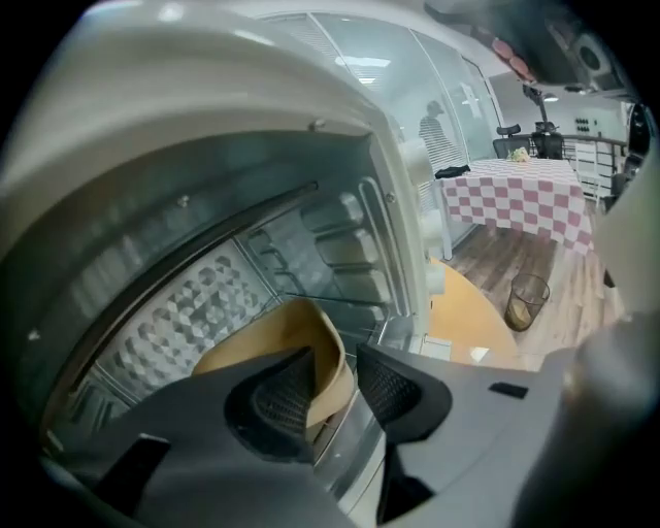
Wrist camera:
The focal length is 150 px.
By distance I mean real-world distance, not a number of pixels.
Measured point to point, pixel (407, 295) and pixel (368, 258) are 53 millimeters apart.
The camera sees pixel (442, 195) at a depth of 998 millimeters.
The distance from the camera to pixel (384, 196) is 96 millimeters.
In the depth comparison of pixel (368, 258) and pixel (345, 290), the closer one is pixel (368, 258).
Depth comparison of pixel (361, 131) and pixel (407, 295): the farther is pixel (407, 295).
